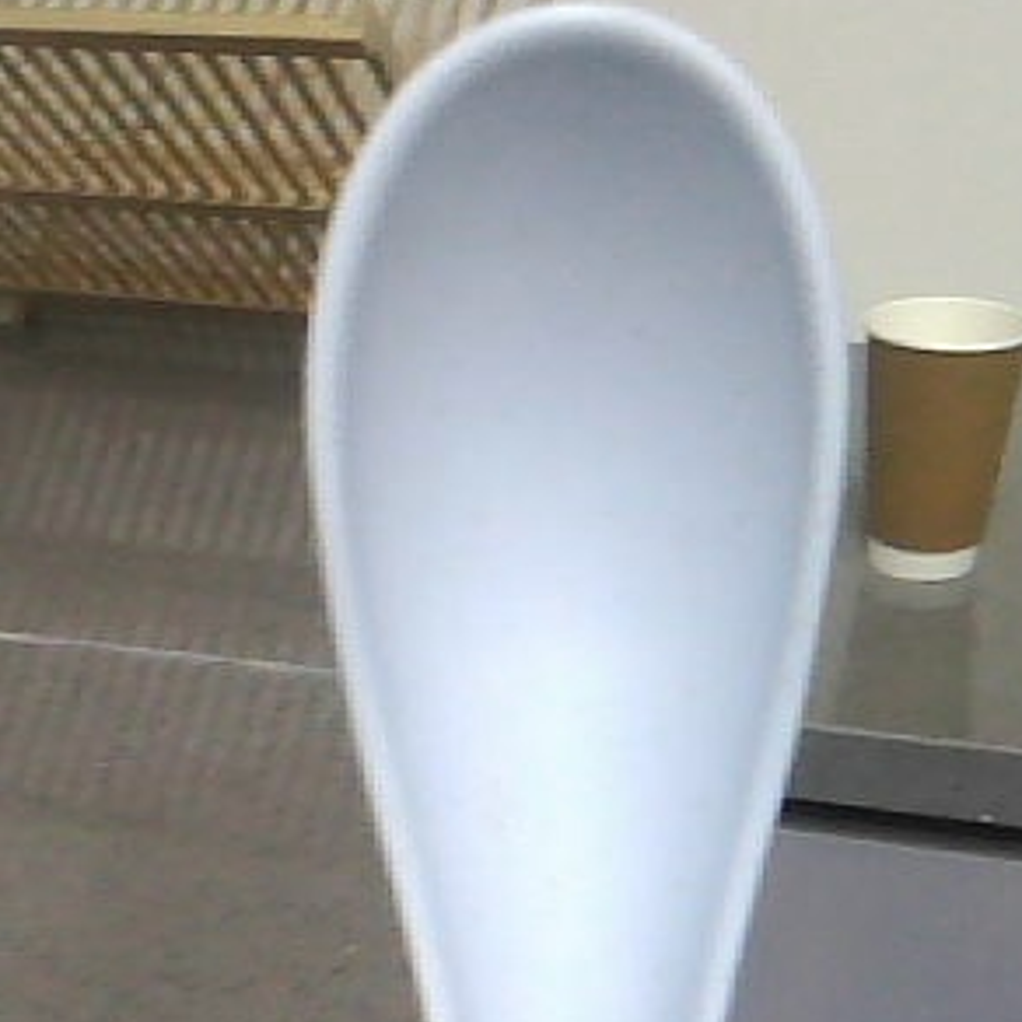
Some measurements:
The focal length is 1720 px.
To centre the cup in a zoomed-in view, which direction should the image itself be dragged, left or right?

left

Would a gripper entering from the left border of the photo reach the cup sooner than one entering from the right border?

no

